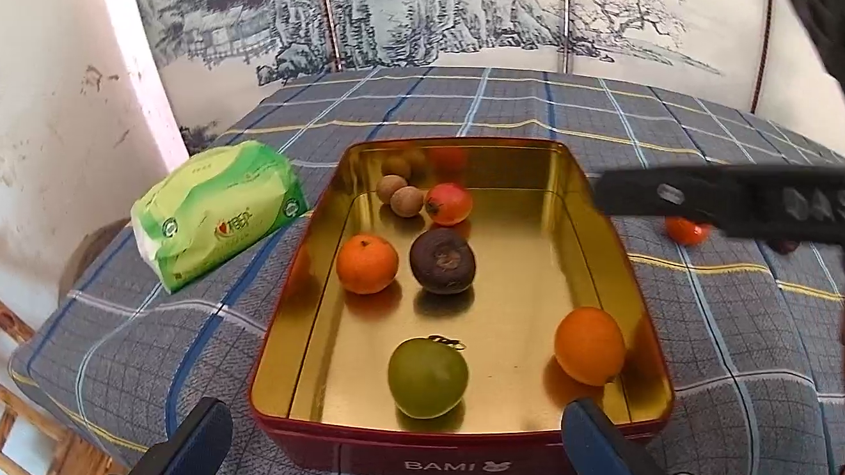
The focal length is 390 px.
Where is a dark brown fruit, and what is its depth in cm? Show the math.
Position in the image: (444, 266)
Edges: (442, 227), (442, 293)
Apparent size = 293 - 227 = 66 px
Physical size: about 4.0 cm
Depth = focal length * physical size / apparent size = 390 * 4.0 / 66 = 23.6 cm
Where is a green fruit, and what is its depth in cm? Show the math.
Position in the image: (426, 370)
Edges: (388, 367), (464, 392)
Apparent size = sqrt((464 - 388)^2 + (392 - 367)^2) = 80 px
Physical size: about 3.6 cm
Depth = focal length * physical size / apparent size = 390 * 3.6 / 80 = 17.6 cm
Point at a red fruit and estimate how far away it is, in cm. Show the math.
Position in the image: (448, 202)
Edges: (425, 204), (472, 204)
Apparent size = 472 - 425 = 47 px
Physical size: about 3.4 cm
Depth = focal length * physical size / apparent size = 390 * 3.4 / 47 = 28.2 cm
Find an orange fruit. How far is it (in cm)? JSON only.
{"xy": [590, 350], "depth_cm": 17.0}
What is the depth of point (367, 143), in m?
0.299
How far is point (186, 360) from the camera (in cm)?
19.7
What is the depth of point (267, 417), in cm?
14.0
